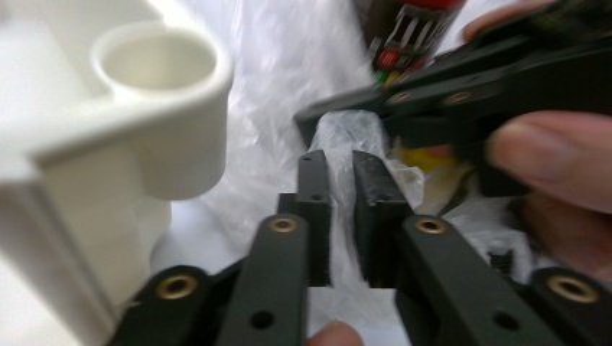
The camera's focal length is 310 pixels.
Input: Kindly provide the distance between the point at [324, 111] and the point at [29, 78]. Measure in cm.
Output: 13.0cm
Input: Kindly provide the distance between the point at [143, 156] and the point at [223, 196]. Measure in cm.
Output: 6.5cm
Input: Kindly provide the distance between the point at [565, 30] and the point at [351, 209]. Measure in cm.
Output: 8.9cm
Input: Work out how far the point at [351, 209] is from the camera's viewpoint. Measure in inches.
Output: 3.5in
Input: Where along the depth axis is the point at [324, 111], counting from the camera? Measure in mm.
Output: 118mm
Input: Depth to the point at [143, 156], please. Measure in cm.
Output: 4.9cm
